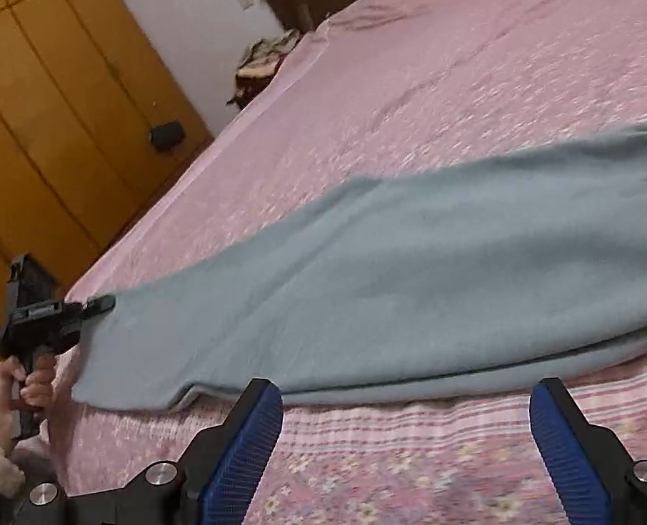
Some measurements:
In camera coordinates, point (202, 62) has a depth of 2.59m.
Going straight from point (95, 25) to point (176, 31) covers 0.57m.
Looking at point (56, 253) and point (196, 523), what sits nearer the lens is point (196, 523).
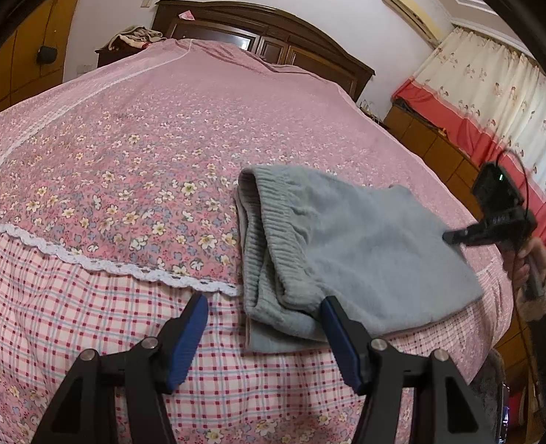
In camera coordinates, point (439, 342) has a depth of 0.18m.
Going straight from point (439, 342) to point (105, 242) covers 0.34m.
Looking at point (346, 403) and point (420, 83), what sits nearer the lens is point (346, 403).
